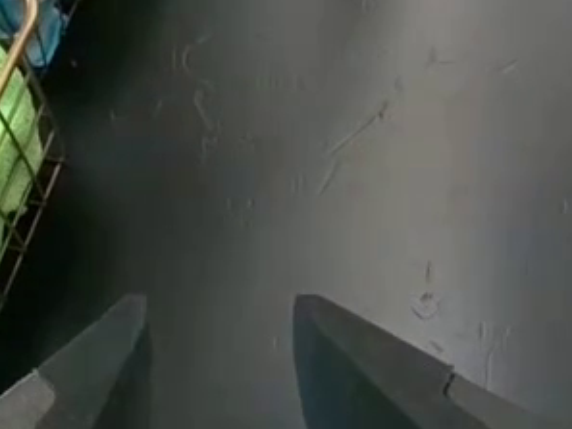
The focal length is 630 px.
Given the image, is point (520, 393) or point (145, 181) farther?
point (145, 181)

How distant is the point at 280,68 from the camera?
14.15 inches

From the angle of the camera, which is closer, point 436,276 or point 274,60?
point 436,276

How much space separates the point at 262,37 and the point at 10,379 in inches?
9.29

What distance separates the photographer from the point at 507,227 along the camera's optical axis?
12.64 inches

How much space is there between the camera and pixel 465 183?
330mm

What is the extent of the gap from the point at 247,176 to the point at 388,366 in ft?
0.851

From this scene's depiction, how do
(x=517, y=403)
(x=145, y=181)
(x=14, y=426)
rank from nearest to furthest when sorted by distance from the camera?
1. (x=14, y=426)
2. (x=517, y=403)
3. (x=145, y=181)

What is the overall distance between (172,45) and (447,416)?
0.335m

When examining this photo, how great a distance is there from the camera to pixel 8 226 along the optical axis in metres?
0.277

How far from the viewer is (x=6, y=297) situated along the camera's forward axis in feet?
1.022

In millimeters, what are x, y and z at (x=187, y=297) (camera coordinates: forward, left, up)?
(310, 50, -42)

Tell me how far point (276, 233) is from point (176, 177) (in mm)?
63

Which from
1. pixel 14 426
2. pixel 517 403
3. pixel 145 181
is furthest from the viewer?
pixel 145 181

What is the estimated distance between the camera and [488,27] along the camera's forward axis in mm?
365

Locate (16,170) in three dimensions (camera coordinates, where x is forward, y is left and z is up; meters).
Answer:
(0.266, 0.122, 0.020)

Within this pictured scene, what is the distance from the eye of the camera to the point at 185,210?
328 mm

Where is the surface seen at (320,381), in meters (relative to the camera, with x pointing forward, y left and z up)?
(0.094, -0.005, -0.025)

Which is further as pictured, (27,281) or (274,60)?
(274,60)

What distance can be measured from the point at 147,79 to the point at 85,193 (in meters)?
0.079

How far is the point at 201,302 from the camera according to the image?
0.309m

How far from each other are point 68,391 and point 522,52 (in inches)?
13.52

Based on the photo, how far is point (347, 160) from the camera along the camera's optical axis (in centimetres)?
33.7
